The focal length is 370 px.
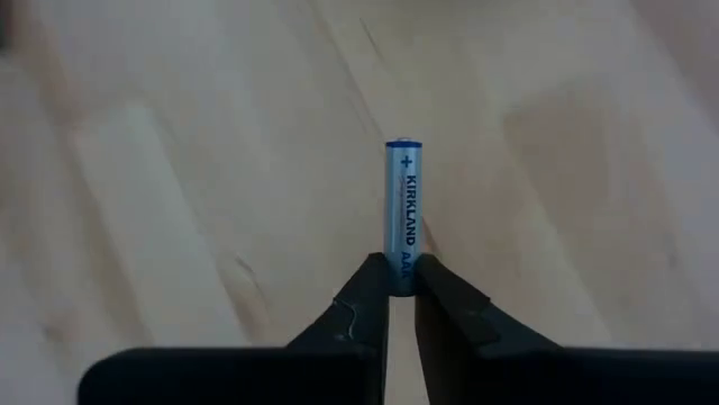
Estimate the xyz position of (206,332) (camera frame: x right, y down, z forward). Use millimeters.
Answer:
(-70, 57, 162)

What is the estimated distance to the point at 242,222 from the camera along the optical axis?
0.531 feet

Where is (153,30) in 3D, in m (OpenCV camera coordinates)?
(-0.098, -0.081, 0.170)

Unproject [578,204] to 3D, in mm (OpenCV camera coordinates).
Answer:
(87, 0, 147)

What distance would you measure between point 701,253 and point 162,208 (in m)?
0.226

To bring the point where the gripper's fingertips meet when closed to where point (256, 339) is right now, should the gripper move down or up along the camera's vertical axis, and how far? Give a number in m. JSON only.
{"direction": "down", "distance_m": 0.040}

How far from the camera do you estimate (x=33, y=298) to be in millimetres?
172

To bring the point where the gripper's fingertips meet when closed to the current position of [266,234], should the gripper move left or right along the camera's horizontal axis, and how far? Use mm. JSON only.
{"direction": "left", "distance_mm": 53}

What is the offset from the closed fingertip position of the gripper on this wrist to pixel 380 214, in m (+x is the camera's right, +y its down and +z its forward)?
(-0.003, -0.014, 0.046)

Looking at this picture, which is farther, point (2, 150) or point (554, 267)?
point (2, 150)

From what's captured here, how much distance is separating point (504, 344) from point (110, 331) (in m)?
0.181

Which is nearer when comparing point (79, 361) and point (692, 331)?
point (692, 331)

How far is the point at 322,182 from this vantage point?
0.520 feet

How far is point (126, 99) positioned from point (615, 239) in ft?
0.730

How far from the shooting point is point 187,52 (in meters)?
0.168

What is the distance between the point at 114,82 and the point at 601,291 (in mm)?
234

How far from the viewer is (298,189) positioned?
0.524 ft

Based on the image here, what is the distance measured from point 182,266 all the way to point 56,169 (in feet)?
0.260

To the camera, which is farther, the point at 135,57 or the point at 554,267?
the point at 135,57

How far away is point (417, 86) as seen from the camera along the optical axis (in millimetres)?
156

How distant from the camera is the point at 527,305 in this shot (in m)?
0.148

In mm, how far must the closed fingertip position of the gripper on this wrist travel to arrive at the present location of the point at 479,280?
57

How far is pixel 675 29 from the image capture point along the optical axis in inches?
5.71

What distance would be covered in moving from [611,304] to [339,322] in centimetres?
13.1

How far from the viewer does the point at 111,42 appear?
17.2 cm
